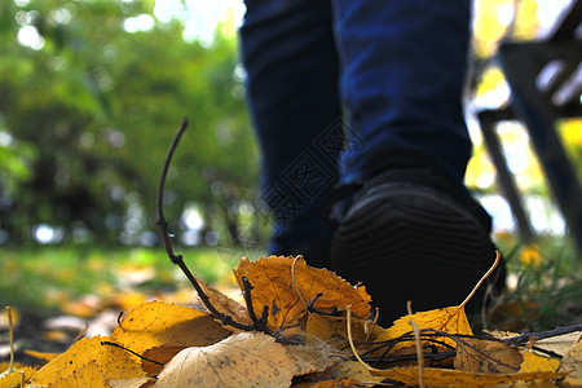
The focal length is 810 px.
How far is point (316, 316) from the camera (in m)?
0.364
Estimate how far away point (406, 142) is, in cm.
50.5
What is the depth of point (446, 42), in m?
0.537
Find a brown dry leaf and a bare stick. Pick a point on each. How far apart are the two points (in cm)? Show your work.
Brown dry leaf: at (307, 285), depth ≈ 36.4 cm
Bare stick: at (168, 243), depth ≈ 34.4 cm
Gap in the image plane ≈ 6.2 cm
Depth gap = 36.4 - 34.4 = 2.0 cm
Distance = √(gap in the image plane² + depth gap²) = √(6.2² + 2.0²) = 6.5 cm
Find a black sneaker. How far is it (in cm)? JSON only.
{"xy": [415, 243], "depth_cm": 45.3}
